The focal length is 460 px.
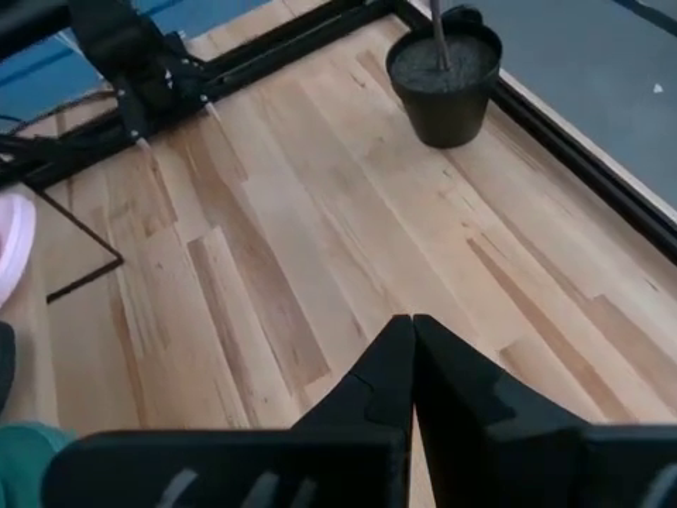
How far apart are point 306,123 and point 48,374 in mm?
430

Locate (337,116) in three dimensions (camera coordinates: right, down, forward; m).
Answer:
(0.000, -0.187, 0.627)

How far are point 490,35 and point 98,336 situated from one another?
0.543 metres

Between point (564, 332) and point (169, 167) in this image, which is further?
point (169, 167)

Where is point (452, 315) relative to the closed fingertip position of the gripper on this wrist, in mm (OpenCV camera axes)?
(91, 40, 327)

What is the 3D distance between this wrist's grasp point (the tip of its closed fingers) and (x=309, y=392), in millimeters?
345

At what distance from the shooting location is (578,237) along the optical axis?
44.2cm

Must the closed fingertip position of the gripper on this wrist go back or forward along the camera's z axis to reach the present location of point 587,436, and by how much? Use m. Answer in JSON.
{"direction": "back", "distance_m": 0.073}

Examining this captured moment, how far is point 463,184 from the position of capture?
51.3cm

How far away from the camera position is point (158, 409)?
462mm

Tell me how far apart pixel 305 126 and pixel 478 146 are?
0.776 feet

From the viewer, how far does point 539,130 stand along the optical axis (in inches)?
20.06

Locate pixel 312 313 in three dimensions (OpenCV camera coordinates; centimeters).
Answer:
(-2.6, 6.1, 47.5)

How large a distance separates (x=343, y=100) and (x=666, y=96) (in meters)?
1.615

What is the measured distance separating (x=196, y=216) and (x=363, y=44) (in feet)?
1.194

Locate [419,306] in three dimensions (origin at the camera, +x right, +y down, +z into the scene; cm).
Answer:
(8.0, 5.2, 44.8)

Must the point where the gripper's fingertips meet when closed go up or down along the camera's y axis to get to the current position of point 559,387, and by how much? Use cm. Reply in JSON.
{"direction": "down", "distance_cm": 9.4}

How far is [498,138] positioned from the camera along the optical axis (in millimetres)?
534

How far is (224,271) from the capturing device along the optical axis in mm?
533

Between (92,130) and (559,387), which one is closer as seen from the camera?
(559,387)

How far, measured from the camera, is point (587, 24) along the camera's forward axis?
194.5cm

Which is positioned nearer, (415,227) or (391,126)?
(415,227)

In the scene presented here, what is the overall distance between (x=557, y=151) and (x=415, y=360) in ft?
1.611

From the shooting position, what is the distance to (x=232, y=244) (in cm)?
55.1

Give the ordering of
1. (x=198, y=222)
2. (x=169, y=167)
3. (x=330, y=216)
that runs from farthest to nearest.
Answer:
(x=169, y=167) > (x=198, y=222) > (x=330, y=216)

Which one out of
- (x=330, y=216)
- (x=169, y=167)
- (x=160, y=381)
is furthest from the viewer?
(x=169, y=167)

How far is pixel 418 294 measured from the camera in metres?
0.456
